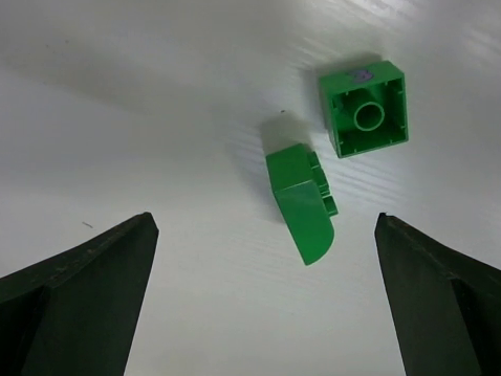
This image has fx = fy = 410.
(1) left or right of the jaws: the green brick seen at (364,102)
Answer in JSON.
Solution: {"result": "right"}
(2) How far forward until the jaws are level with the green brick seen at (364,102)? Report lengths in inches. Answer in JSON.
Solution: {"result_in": 1.8}
